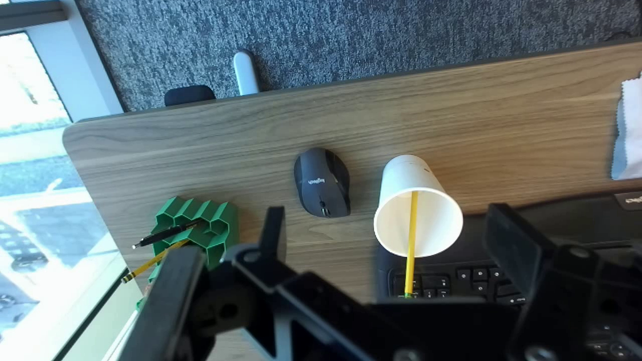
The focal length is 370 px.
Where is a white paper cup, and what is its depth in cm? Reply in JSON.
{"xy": [409, 176], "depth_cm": 40.5}
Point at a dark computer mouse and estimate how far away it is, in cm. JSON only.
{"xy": [322, 177], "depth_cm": 45.2}
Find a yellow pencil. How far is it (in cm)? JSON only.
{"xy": [413, 223], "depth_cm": 42.0}
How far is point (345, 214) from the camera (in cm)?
48.1
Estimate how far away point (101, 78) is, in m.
1.29
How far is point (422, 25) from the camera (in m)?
1.09
